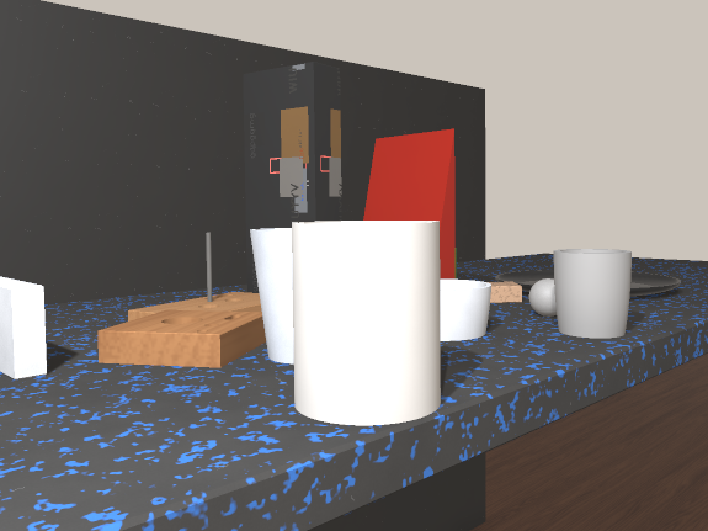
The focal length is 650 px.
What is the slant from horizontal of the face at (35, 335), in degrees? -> approximately 90 degrees
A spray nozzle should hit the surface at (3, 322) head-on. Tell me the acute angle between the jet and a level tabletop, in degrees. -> approximately 0 degrees
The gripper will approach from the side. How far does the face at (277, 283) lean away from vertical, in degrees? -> approximately 7 degrees
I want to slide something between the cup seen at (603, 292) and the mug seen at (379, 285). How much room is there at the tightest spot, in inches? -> approximately 7.1 inches
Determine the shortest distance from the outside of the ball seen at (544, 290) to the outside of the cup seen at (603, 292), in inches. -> approximately 1.3 inches
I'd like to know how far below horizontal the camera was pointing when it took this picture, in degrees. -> approximately 5 degrees
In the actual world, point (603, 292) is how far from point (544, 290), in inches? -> approximately 3.6 inches
